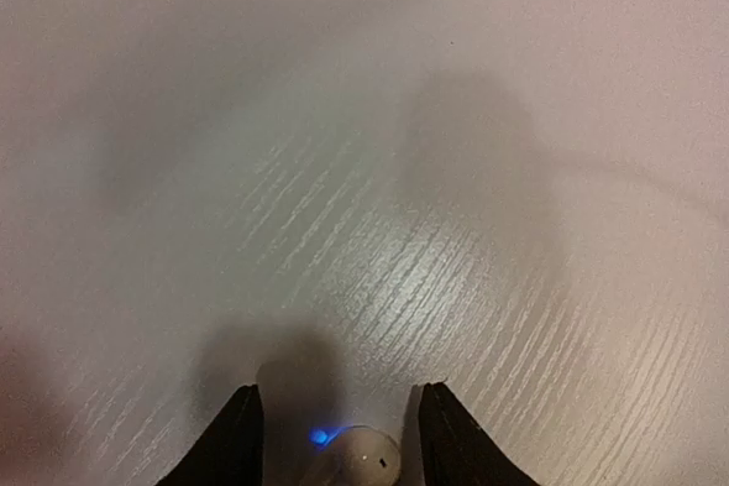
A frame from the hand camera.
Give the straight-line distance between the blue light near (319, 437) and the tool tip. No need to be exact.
About 1 cm.
